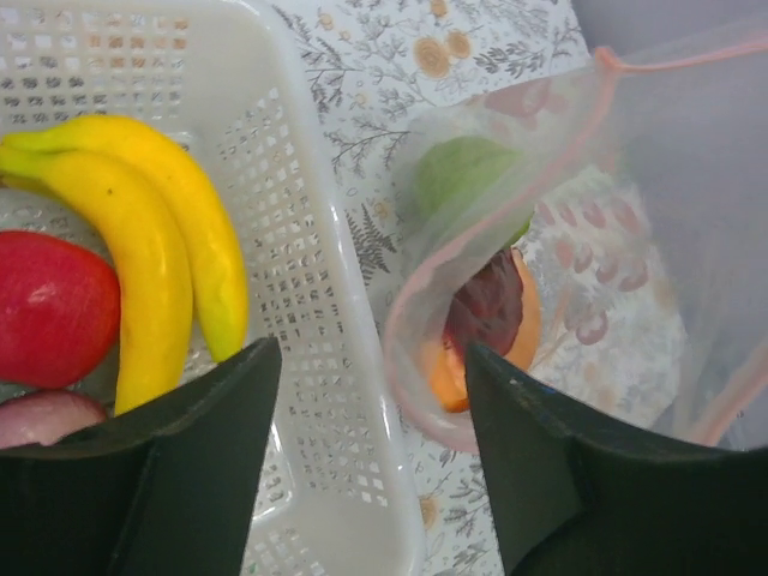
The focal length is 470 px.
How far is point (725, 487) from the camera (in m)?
0.043
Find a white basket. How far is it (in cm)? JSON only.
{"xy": [204, 69], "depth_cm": 27.2}
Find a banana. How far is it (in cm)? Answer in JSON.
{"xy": [111, 195], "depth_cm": 22.9}
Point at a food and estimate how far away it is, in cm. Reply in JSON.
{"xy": [60, 293], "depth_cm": 21.2}
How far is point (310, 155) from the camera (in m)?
0.251
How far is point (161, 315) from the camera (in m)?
0.233
